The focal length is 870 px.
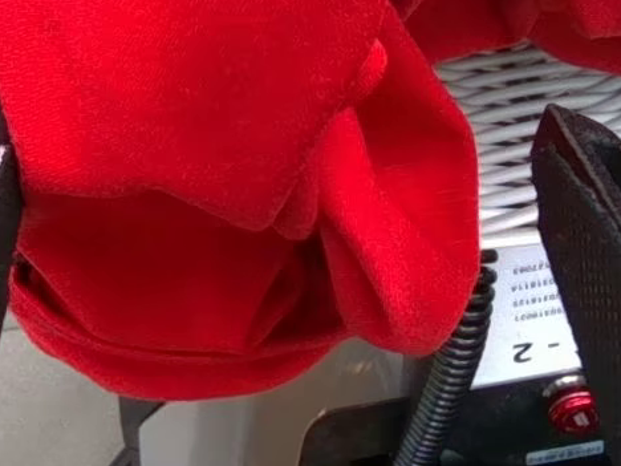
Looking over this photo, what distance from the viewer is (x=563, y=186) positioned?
12.2cm

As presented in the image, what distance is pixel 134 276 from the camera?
0.141m

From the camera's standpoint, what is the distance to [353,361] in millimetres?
413

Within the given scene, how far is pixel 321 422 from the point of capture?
17.38 inches

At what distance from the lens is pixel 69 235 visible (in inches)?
5.18

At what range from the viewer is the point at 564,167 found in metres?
0.123

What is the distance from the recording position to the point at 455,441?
0.471m
